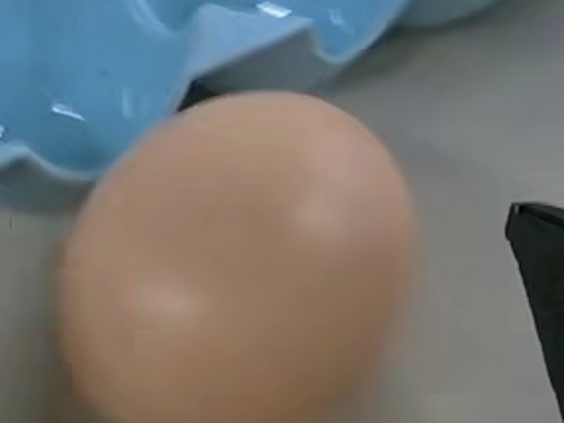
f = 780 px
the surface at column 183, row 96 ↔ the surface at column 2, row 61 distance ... 0.034 m
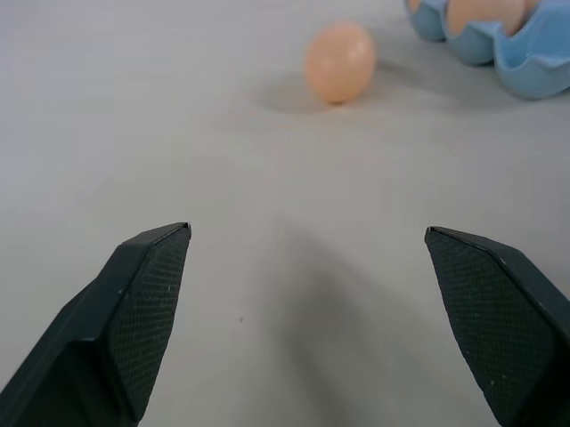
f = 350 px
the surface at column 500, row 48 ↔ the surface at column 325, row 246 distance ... 0.162 m
